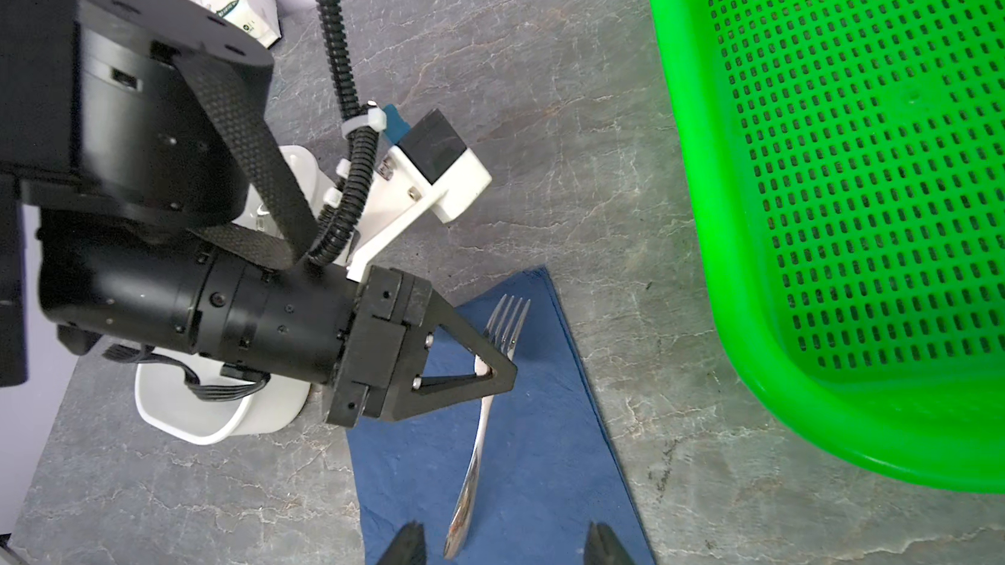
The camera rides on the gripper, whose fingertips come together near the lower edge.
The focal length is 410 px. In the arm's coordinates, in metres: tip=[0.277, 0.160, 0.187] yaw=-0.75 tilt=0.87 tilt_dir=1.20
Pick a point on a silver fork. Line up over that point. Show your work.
Silver fork: at (503, 329)
Spot straight below the gripper: (615, 493)
Gap right in the image ~ -0.072 m
Gap up in the image ~ 0.104 m
Image right, in the arm's axes = (cos(yaw), sin(yaw)) = (cos(-0.75), sin(-0.75)) = (0.732, -0.682)
Image up, in the arm's axes = (-sin(yaw), cos(yaw)) = (0.682, 0.732)
Move = gap right * image right + gap up * image up = -0.072 * (0.732, -0.682) + 0.104 * (0.682, 0.732) = (0.018, 0.125) m
Target = tip + move = (0.277, 0.160) + (0.018, 0.125) = (0.295, 0.285) m
Length of the move = sqrt(0.018**2 + 0.125**2) = 0.126 m
Lined up to begin with (within 0.02 m)? 0.126 >= 0.02, so no
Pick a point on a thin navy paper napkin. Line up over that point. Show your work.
Thin navy paper napkin: at (551, 485)
Spot straight below the gripper: (615, 493)
Gap right in the image ~ -0.040 m
Gap up in the image ~ 0.004 m
Image right, in the arm's axes = (cos(yaw), sin(yaw)) = (cos(-0.75), sin(-0.75)) = (0.732, -0.682)
Image up, in the arm's axes = (-sin(yaw), cos(yaw)) = (0.682, 0.732)
Move = gap right * image right + gap up * image up = -0.040 * (0.732, -0.682) + 0.004 * (0.682, 0.732) = (-0.027, 0.030) m
Target = tip + move = (0.277, 0.160) + (-0.027, 0.030) = (0.250, 0.190) m
Length of the move = sqrt((-0.027)**2 + 0.030**2) = 0.040 m
Lined up to begin with (within 0.02 m)? 0.040 >= 0.02, so no
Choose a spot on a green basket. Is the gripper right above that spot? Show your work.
Green basket: at (873, 93)
Spot straight below the gripper: (615, 493)
Gap right in the image ~ 0.170 m
Gap up in the image ~ 0.212 m
Image right, in the arm's axes = (cos(yaw), sin(yaw)) = (cos(-0.75), sin(-0.75)) = (0.732, -0.682)
Image up, in the arm's axes = (-sin(yaw), cos(yaw)) = (0.682, 0.732)
Move = gap right * image right + gap up * image up = 0.170 * (0.732, -0.682) + 0.212 * (0.682, 0.732) = (0.269, 0.039) m
Target = tip + move = (0.277, 0.160) + (0.269, 0.039) = (0.546, 0.199) m
Length of the move = sqrt(0.269**2 + 0.039**2) = 0.272 m
Lined up (within 0.02 m)? 0.272 >= 0.02, so no
